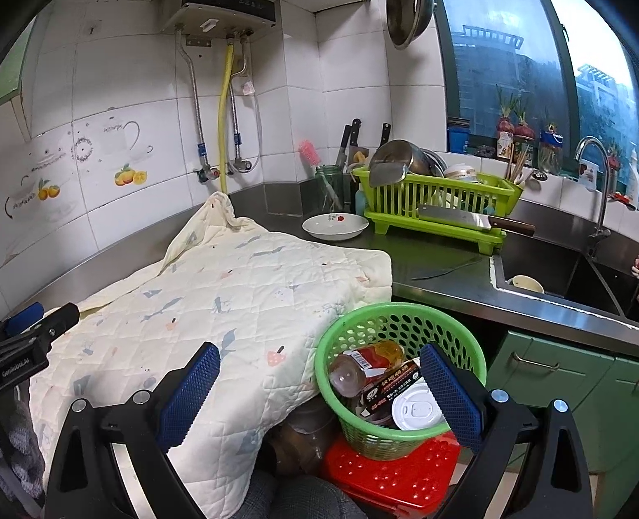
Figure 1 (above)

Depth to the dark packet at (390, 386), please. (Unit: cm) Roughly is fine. 35
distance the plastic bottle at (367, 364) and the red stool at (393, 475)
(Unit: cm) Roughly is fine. 28
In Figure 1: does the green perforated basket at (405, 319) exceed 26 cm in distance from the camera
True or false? true
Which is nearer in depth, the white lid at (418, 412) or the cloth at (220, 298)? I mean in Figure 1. white lid
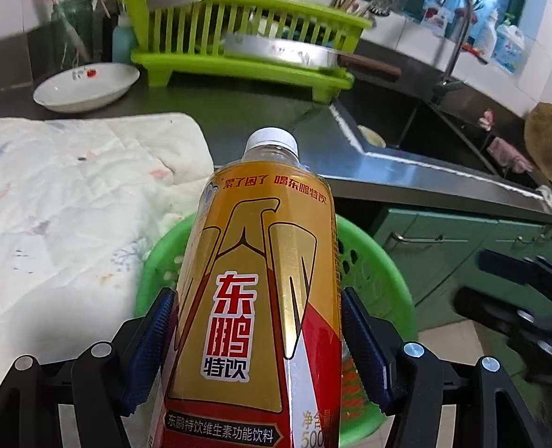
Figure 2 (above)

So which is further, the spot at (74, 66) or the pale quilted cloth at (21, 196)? spot at (74, 66)
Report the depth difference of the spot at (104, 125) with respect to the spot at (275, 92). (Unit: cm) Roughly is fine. -19
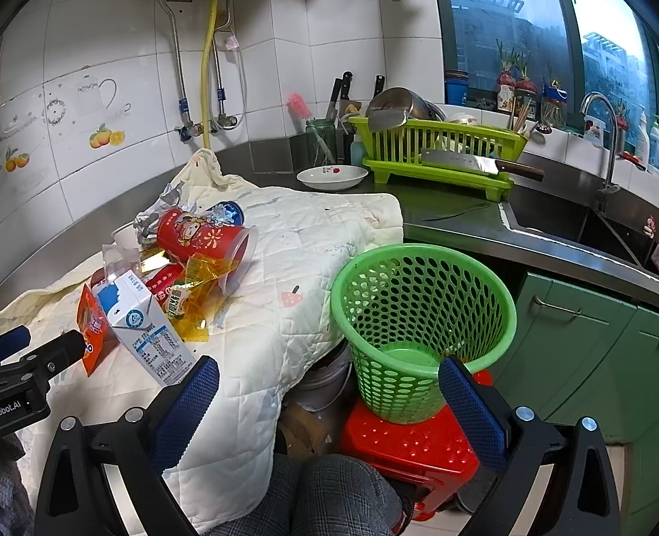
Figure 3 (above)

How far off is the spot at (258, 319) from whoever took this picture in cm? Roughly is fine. 28
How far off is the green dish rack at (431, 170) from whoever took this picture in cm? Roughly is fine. 58
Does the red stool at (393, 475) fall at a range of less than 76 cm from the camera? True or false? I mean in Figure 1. true
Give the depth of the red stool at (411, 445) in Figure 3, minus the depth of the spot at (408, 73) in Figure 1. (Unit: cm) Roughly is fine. -28
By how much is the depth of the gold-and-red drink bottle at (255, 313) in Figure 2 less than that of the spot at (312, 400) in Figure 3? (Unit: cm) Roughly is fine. 66
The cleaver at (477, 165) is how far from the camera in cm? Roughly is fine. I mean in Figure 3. 52
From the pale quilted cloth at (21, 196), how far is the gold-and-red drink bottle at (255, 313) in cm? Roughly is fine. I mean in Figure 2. 27
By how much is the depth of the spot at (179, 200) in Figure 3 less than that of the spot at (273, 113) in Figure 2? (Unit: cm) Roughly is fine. 12
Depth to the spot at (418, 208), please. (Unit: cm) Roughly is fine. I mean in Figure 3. 53
